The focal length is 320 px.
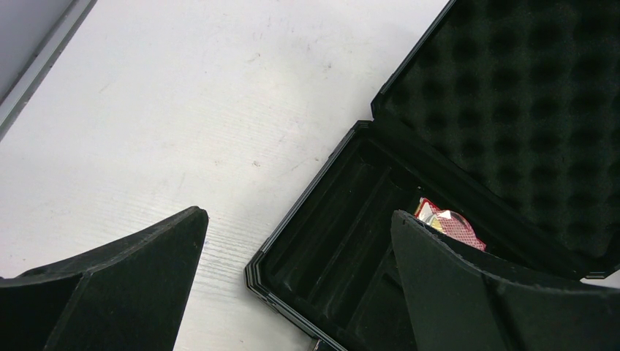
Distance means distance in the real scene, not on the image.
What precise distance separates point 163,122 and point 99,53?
109mm

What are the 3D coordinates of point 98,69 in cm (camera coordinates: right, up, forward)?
(-22.6, 11.9, 33.7)

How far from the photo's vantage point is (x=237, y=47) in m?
0.397

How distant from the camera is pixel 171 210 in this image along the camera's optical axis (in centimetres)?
30.5

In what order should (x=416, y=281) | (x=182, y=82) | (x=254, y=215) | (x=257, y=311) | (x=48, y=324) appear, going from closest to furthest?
(x=48, y=324)
(x=416, y=281)
(x=257, y=311)
(x=254, y=215)
(x=182, y=82)

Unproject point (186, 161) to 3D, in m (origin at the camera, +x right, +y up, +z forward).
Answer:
(-0.125, 0.019, 0.326)

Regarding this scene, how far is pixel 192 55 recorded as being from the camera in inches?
14.75

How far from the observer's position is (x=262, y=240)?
0.318m

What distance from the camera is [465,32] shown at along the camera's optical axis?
308mm

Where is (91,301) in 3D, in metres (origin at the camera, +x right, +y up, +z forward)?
(-0.050, -0.028, 0.072)

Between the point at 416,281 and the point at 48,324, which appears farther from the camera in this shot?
the point at 416,281

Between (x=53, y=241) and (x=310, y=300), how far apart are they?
22.9cm

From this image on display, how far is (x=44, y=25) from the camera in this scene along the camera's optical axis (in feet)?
1.177

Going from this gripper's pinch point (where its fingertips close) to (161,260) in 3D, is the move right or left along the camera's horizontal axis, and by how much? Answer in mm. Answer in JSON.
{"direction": "left", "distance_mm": 44}

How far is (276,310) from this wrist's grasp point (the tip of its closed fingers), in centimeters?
16.3

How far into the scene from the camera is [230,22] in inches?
16.11

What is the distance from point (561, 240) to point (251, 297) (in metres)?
0.350

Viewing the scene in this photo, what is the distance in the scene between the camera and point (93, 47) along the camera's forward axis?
13.59 inches

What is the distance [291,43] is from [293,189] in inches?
8.20

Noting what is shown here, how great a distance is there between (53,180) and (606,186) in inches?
21.49

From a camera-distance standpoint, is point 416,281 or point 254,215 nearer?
point 416,281

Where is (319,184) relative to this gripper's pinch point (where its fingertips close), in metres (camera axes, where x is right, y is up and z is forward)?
(0.016, 0.012, 0.156)

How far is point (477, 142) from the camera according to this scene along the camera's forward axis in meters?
0.344

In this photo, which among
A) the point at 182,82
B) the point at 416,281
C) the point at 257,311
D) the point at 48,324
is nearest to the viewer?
the point at 48,324

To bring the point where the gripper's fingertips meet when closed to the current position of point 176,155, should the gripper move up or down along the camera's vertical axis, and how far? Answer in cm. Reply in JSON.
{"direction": "up", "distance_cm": 4.2}

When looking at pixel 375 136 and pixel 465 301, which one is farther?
pixel 375 136
